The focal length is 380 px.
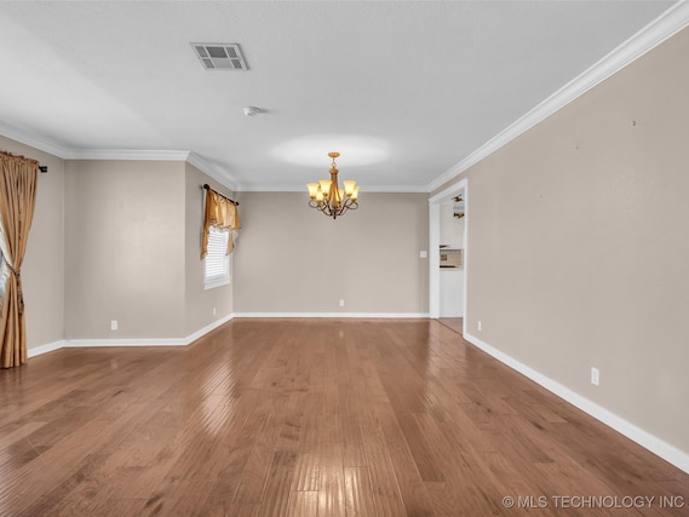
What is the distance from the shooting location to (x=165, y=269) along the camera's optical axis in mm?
4868

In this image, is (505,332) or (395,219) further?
(395,219)

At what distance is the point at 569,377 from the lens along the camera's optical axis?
3.04 m

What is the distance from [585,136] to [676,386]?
1.81 meters

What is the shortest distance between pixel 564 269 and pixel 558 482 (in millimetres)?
1750

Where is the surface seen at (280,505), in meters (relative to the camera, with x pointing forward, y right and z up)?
(1.73, -0.30, -1.14)

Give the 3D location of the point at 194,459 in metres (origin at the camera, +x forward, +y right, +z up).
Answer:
(2.11, -0.85, -1.14)

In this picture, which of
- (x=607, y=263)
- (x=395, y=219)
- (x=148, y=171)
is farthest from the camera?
(x=395, y=219)

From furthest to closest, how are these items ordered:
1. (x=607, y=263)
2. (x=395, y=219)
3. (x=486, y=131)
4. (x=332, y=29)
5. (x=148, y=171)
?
(x=395, y=219), (x=148, y=171), (x=486, y=131), (x=607, y=263), (x=332, y=29)

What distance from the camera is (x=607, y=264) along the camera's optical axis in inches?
105

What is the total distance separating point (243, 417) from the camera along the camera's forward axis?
8.81 feet

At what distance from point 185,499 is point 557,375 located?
9.58 feet

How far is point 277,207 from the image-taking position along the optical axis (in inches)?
286

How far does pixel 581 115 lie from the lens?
294 cm

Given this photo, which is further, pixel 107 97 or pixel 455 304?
pixel 455 304

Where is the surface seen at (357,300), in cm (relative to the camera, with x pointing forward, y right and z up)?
(730, 25, -82)

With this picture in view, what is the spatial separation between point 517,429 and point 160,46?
3437 millimetres

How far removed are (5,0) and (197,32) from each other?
981 millimetres

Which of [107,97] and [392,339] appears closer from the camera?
[107,97]

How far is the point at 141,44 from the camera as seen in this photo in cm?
238

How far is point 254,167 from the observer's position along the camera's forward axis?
5.75 meters

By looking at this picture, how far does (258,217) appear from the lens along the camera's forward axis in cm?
725

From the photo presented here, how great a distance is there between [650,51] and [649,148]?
59 centimetres
